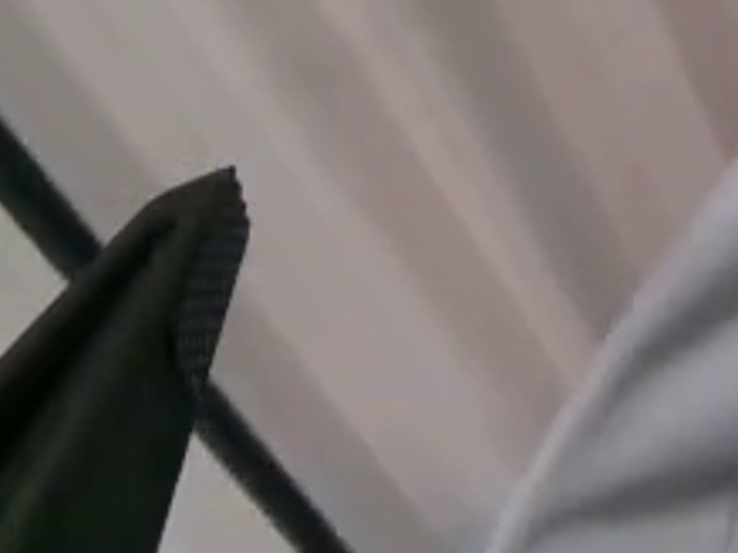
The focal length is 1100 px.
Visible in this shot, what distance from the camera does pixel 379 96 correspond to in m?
1.119

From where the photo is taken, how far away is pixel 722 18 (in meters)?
1.109

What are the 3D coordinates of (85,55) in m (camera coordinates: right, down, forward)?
(-0.255, -0.205, 1.070)

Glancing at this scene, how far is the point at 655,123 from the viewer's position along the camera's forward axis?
117.2 centimetres

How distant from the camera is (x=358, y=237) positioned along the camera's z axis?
3.930 ft

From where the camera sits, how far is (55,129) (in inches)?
43.18

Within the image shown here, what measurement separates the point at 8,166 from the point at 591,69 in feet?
2.597

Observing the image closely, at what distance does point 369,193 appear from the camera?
3.849ft

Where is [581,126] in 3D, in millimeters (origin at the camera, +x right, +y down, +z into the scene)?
(234, -162, 1171)

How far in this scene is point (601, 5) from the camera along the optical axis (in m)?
1.094

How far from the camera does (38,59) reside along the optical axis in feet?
3.500

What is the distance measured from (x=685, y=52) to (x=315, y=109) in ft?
1.296

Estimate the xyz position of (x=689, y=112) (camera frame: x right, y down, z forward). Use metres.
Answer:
(0.354, -0.179, 1.165)

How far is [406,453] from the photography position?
4.420ft
